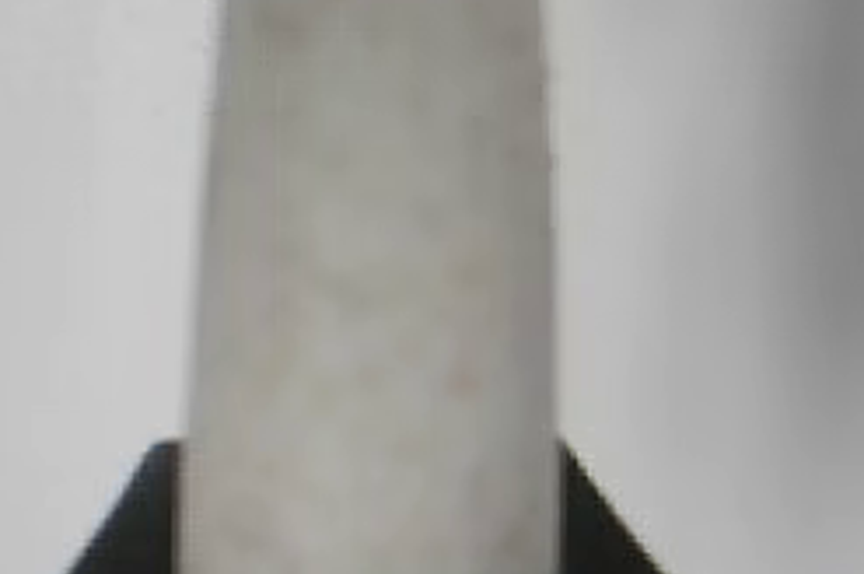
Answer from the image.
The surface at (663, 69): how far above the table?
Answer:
0.0 cm
